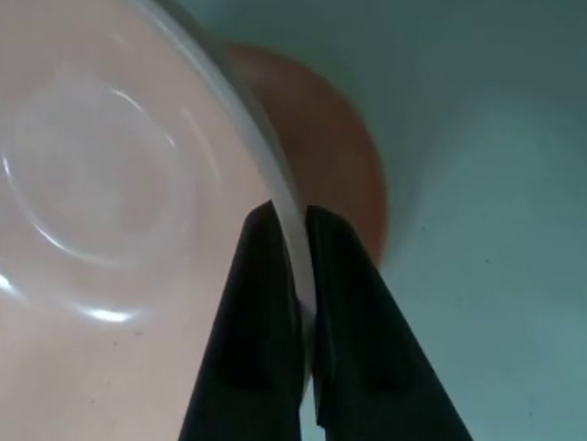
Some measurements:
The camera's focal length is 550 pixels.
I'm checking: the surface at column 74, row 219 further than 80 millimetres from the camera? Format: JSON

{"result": true}

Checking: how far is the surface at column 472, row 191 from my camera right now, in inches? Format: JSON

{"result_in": 9.6}

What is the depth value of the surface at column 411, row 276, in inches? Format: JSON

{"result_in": 9.1}

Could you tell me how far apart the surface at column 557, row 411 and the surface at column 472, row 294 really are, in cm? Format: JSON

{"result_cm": 5.1}

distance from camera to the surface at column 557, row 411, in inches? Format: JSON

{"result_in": 7.9}

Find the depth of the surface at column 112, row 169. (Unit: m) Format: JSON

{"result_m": 0.152}

